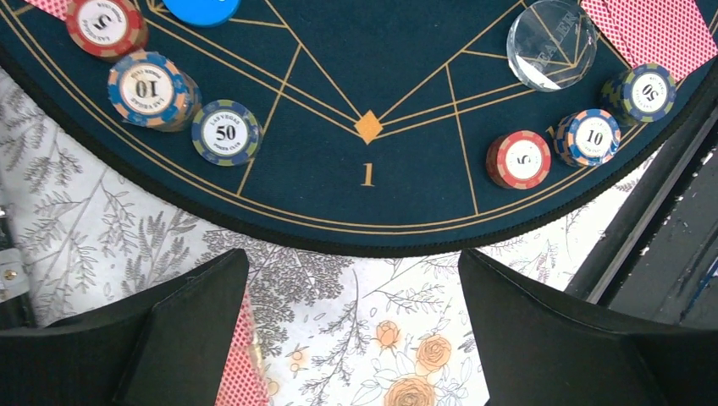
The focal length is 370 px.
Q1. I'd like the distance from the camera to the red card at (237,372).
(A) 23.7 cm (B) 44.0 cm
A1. (A) 23.7 cm

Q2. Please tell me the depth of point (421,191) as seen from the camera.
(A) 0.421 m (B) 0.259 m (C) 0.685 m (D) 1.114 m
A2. (B) 0.259 m

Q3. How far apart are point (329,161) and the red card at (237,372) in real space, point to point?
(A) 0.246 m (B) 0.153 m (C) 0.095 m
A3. (B) 0.153 m

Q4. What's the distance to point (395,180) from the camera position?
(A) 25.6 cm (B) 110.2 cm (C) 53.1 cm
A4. (A) 25.6 cm

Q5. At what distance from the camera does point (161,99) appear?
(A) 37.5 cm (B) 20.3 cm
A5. (B) 20.3 cm

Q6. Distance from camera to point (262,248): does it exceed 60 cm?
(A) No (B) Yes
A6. (A) No

